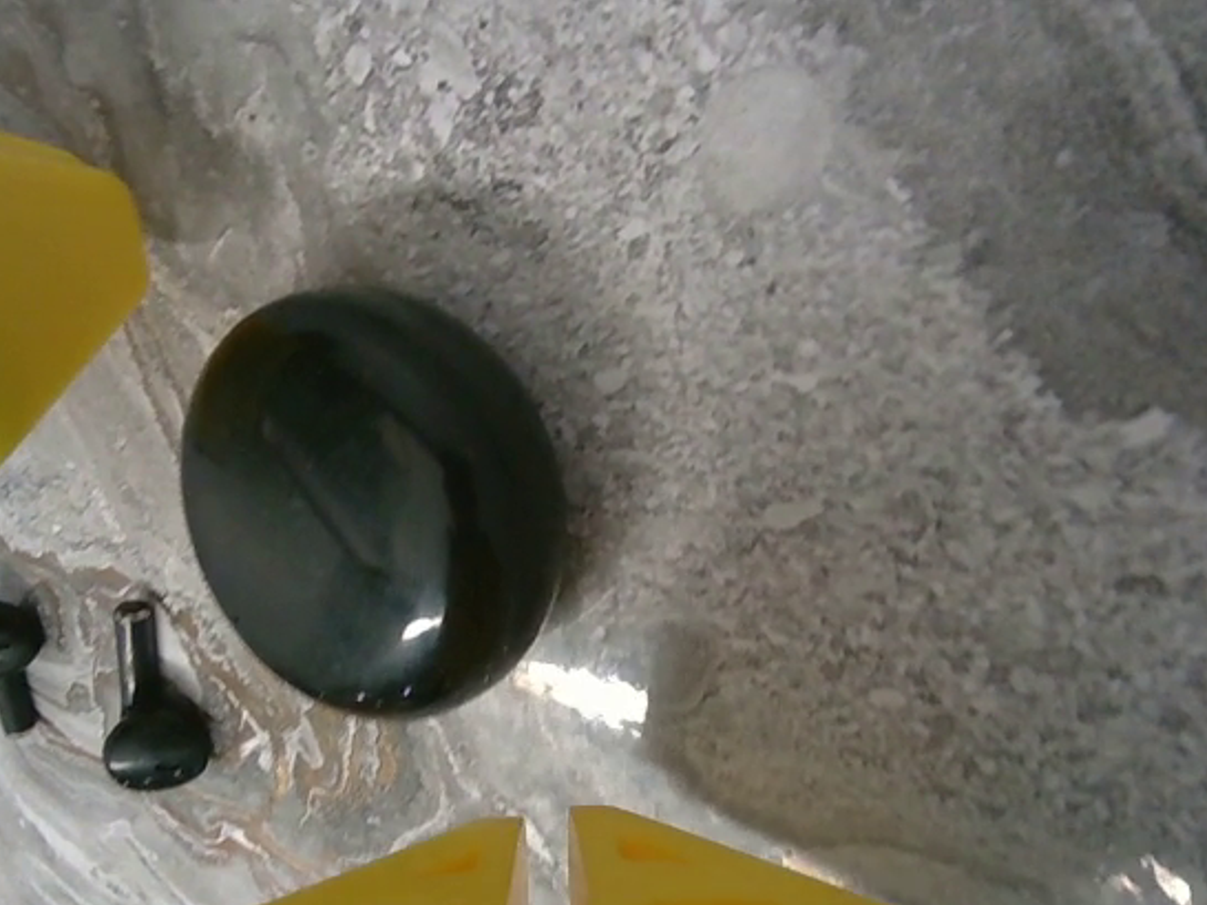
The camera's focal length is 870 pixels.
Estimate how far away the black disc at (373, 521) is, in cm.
9.3
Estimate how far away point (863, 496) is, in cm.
8.1
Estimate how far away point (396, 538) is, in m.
0.087
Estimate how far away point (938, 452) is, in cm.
7.6
